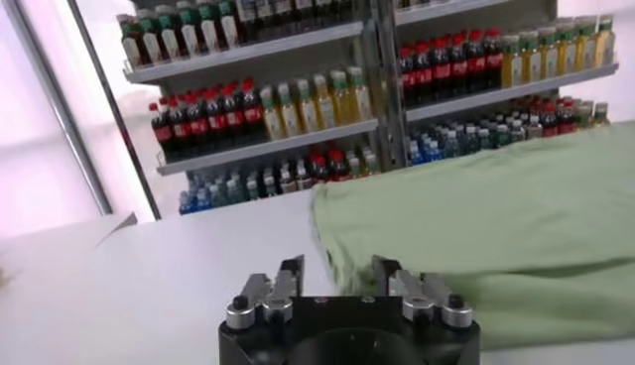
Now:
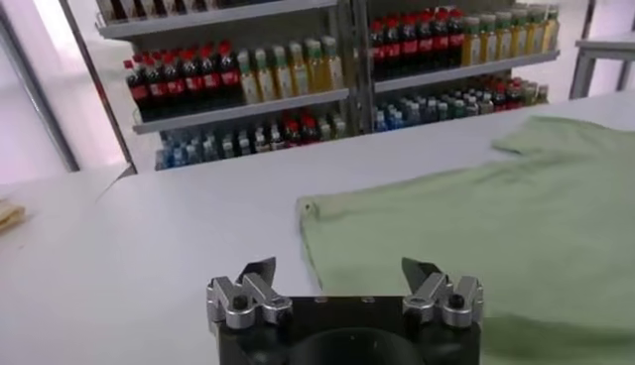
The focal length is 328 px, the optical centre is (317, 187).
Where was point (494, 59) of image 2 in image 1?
[540, 77]
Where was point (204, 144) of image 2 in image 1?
[228, 183]
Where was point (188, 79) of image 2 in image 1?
[210, 118]
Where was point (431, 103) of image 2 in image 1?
[469, 130]
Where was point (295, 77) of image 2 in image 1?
[320, 110]
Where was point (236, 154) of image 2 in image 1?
[260, 193]
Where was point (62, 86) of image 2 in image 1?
[99, 132]
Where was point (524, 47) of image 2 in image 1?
[574, 62]
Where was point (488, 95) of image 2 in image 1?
[535, 118]
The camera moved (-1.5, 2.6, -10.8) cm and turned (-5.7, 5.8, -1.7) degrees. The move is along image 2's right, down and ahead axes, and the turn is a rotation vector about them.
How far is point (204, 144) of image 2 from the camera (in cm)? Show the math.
In image 1: (228, 183)
Lens distortion: small
Corrected for the turn = (228, 183) rotated by (5.7, -5.8, 1.7) degrees = (191, 146)
Shift in x = 191 - 204 = -13 px
Pixels from centre = 191 - 317 = -126 px
Depth = (focal length * move right - pixels from centre * move ahead) / shift = (328 * (-1.5) - (-126) * (-10.8)) / (-13) = (-492 - 1360.8) / (-13) = -1852.8 / (-13) = 142.5 cm
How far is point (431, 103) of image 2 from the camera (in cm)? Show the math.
In image 1: (469, 130)
Lens distortion: small
Corrected for the turn = (469, 130) rotated by (5.7, -5.8, 1.7) degrees = (435, 103)
Shift in x = 435 - 431 = 4 px, too small to triangulate
Depth by eye: about 148.9 cm
